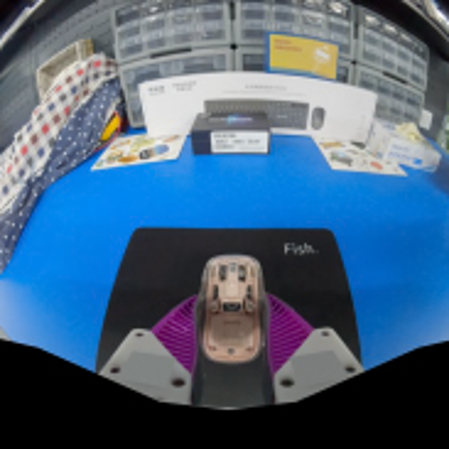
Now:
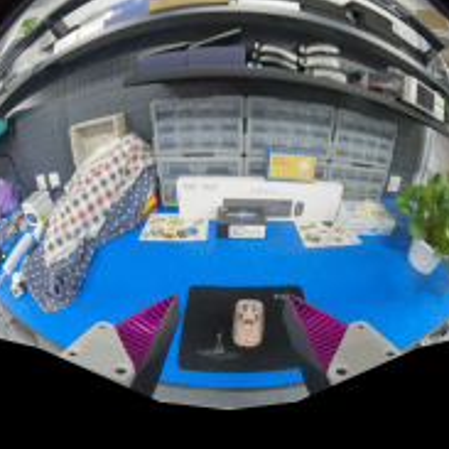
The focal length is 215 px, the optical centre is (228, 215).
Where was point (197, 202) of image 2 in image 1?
[168, 110]
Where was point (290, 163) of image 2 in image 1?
[302, 49]
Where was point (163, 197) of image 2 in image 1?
[130, 117]
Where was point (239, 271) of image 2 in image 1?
[222, 201]
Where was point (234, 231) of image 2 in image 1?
[218, 142]
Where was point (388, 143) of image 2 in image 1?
[422, 61]
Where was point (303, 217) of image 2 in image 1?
[323, 131]
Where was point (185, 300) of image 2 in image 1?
[123, 254]
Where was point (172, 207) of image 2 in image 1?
[142, 127]
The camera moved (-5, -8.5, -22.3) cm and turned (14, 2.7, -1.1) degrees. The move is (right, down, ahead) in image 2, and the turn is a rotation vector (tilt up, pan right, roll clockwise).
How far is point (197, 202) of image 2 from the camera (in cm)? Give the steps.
In image 1: (168, 110)
Lens distortion: too large to triangulate
Depth by eye ≈ 68.3 cm
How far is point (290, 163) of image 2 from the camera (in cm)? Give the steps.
In image 1: (302, 49)
Lens distortion: too large to triangulate
Depth by eye ≈ 60.4 cm
